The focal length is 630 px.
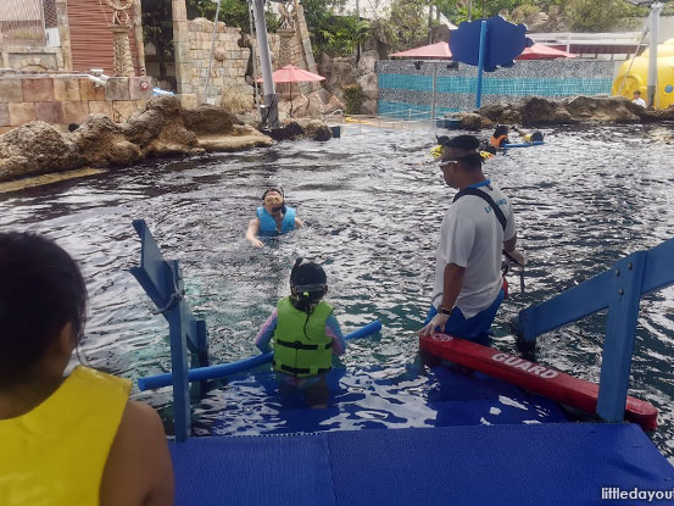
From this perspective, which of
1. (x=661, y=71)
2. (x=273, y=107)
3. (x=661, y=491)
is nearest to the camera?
(x=661, y=491)

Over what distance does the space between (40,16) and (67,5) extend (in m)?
1.20

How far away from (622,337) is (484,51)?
11701 mm

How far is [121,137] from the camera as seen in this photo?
13805mm

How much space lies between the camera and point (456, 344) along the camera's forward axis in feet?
13.9

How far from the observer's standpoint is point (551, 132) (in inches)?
726

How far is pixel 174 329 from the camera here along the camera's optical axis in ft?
9.41

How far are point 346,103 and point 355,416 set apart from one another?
87.7 ft

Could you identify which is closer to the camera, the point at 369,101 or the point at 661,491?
the point at 661,491

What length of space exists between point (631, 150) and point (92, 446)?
621 inches

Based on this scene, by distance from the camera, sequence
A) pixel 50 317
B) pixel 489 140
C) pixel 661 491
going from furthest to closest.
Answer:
pixel 489 140
pixel 661 491
pixel 50 317

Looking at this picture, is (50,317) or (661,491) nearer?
(50,317)

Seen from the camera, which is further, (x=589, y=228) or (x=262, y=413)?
(x=589, y=228)

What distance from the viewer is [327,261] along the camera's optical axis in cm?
709

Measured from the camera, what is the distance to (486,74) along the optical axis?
2644 cm

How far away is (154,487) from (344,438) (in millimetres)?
1668

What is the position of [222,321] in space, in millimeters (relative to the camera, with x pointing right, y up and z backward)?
(-993, -591, -5434)

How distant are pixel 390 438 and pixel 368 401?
37.9 inches

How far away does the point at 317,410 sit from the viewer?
3.80m

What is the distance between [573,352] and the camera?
188 inches

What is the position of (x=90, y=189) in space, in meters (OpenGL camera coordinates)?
(-4.39, 1.13, -11.08)

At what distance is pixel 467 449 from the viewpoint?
2.91 meters

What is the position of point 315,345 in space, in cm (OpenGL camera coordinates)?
(-13, -56, -384)
